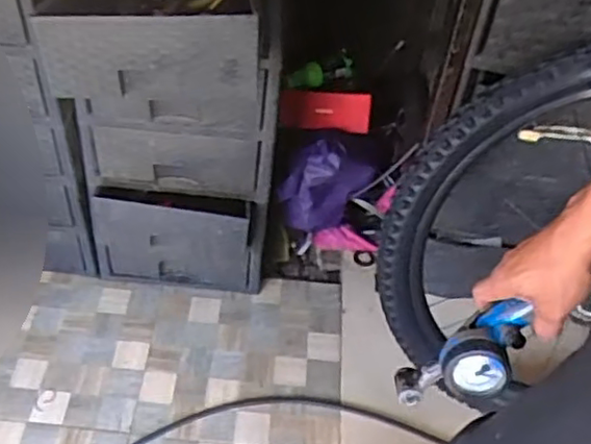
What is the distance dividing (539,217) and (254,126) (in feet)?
1.864

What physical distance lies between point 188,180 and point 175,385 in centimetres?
41.1

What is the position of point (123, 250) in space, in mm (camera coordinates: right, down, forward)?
(-364, 61, 1384)

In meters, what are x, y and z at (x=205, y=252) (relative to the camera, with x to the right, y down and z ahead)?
(-0.187, 0.064, 1.370)

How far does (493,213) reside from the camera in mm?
1280

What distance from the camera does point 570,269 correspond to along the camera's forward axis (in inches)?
23.45

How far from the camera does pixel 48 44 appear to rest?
0.884 metres

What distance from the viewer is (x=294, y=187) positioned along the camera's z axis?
4.370 ft

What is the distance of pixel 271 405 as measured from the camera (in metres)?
1.300

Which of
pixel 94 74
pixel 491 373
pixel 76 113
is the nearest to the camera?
pixel 491 373

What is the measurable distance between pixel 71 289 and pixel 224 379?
0.413m

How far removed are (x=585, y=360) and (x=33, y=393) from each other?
3.489ft

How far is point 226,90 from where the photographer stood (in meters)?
0.933

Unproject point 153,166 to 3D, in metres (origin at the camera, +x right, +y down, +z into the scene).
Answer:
(-0.269, -0.105, 1.243)

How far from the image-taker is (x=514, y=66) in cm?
105.2

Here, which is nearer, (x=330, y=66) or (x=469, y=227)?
(x=469, y=227)

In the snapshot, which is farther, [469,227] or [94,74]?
[469,227]

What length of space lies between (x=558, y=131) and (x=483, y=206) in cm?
23.6

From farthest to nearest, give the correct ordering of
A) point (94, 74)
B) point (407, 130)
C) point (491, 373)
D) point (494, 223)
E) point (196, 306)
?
point (407, 130) > point (196, 306) > point (494, 223) > point (94, 74) > point (491, 373)

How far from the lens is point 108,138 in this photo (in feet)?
3.940

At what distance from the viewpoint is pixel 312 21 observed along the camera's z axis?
4.278 feet

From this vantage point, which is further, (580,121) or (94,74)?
(580,121)

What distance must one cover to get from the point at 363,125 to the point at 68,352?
2.577 feet
